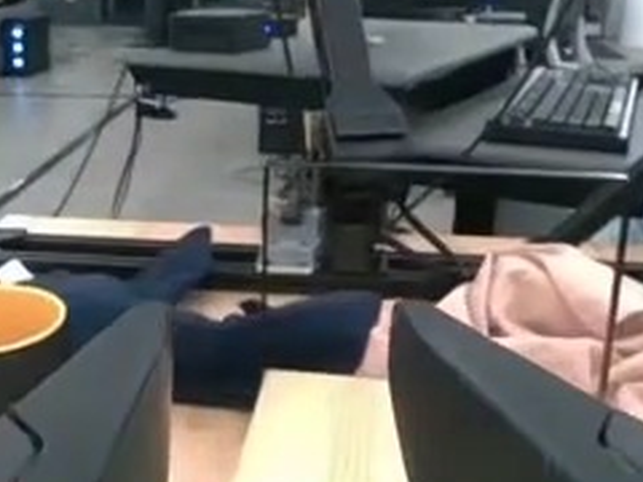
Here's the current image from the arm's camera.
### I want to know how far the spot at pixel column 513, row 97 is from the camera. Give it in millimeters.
1211 millimeters

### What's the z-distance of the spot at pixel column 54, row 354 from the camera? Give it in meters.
0.456 meters

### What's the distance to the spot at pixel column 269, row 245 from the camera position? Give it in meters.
0.845 meters

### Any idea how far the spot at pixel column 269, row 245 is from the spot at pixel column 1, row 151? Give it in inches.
165.4 inches

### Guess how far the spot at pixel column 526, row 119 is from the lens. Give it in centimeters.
109.1 centimeters

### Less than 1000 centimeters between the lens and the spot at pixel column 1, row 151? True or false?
true

